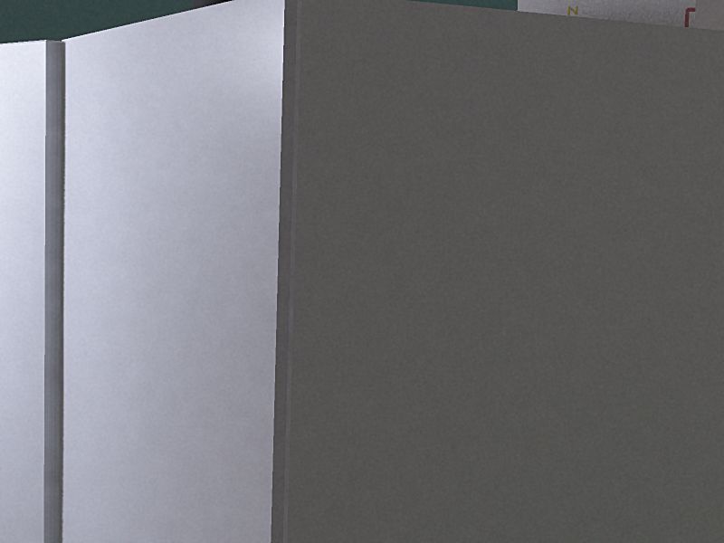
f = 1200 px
What's the z-distance of the spot at pixel (x=110, y=214) from the camera?

585 mm

camera to the spot at pixel (x=500, y=23) distance pls

435 mm

I'd like the distance from the camera to the spot at pixel (x=619, y=303).

476 mm

I want to know how far the spot at pixel (x=202, y=378) is from the camera.

476 mm

Say the depth of the spot at pixel (x=300, y=446).

416 mm

